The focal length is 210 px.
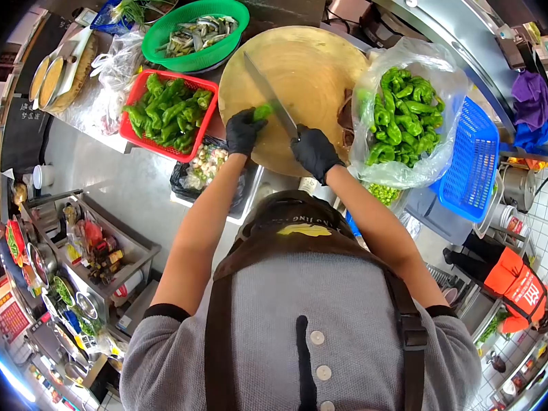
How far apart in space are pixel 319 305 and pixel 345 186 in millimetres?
233

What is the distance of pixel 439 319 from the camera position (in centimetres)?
16.0

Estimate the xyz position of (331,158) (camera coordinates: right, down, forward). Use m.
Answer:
(0.106, -0.087, 0.374)

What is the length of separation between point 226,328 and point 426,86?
72.9 cm

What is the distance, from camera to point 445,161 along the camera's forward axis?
14.62 inches

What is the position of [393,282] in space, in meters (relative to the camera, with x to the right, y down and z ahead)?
(0.129, 0.083, 0.191)

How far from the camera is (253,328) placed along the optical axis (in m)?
0.158

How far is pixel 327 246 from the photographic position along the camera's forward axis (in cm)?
24.8

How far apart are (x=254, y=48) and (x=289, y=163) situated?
341mm

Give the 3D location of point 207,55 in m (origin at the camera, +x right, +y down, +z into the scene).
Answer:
(-0.178, -0.395, 0.434)

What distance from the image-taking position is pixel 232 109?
486 mm

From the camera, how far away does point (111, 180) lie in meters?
1.415

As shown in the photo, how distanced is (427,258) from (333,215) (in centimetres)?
189.8

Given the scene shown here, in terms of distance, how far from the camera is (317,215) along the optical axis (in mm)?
463

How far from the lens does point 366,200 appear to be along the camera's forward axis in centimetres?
33.9

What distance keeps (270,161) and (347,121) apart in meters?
0.221

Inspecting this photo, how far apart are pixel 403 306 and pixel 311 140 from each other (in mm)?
308

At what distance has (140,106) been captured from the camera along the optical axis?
492mm

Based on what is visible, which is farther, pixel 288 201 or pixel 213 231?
pixel 288 201
